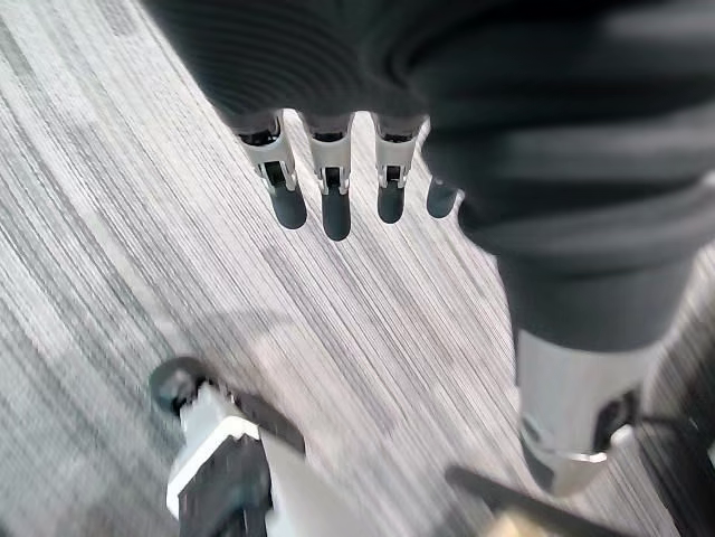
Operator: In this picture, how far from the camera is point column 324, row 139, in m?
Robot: 0.112 m.
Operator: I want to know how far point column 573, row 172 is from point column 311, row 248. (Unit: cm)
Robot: About 41.9 cm apart.
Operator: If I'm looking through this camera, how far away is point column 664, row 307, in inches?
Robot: Roughly 1.9 in from the viewpoint.
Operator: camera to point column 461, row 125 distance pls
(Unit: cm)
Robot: It's roughly 4.9 cm from the lens.
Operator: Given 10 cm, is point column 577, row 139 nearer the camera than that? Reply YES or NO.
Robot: YES
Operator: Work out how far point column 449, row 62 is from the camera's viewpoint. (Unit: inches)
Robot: About 1.8 in.
